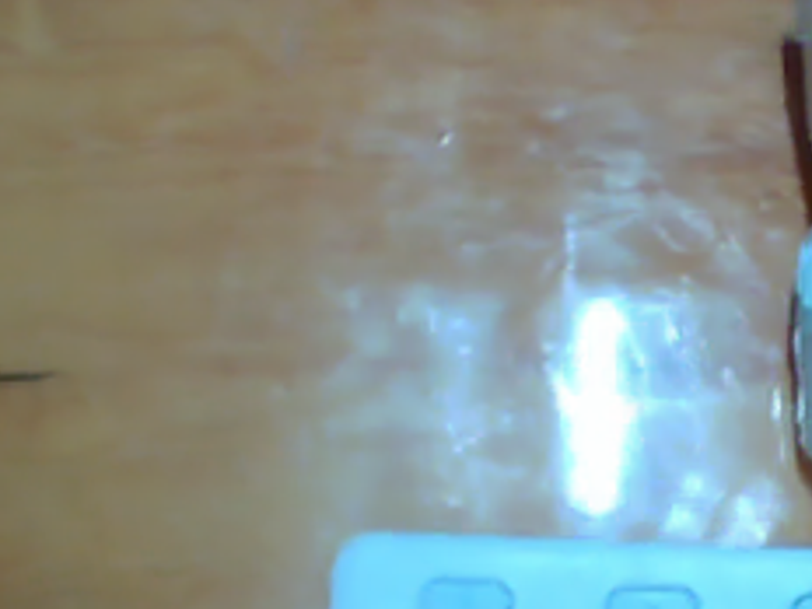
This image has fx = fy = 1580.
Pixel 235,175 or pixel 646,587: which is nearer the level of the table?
Pixel 235,175.
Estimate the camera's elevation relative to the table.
Approx. 389 millimetres.
